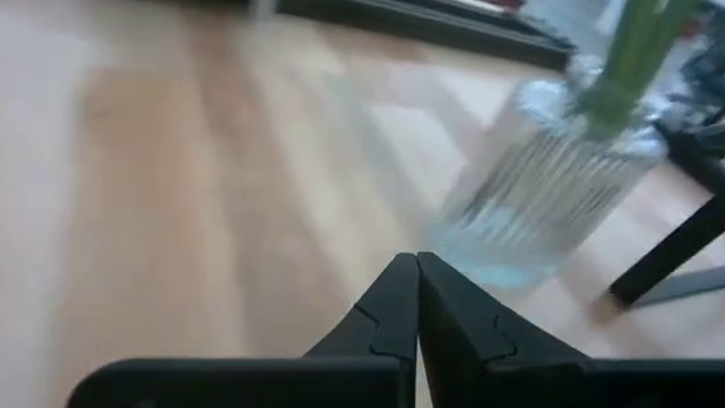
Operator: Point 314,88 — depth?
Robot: The camera is 23.3 centimetres from point 314,88.
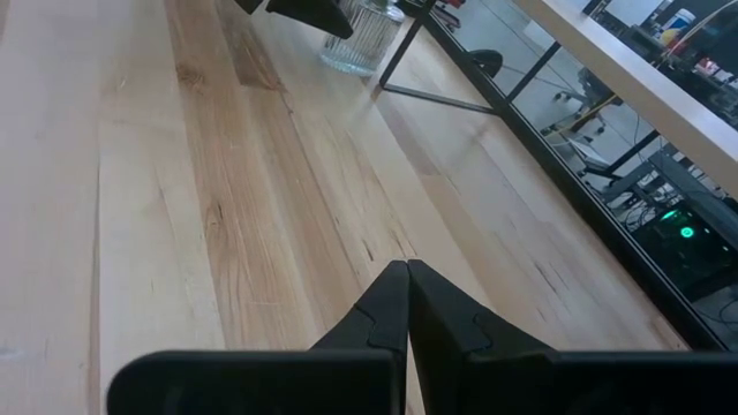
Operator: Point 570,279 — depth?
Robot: The camera is 32.5 centimetres from point 570,279.
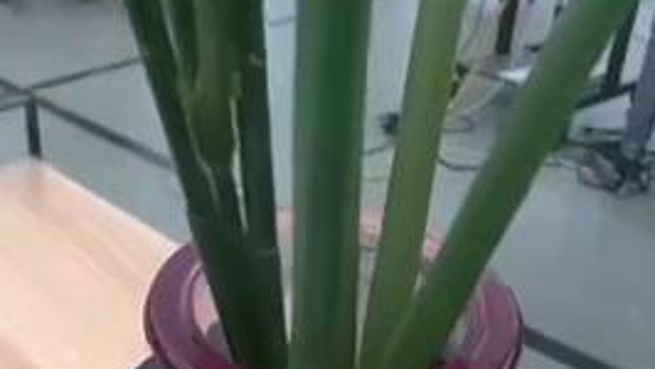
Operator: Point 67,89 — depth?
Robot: The camera is 332.6 centimetres from point 67,89.
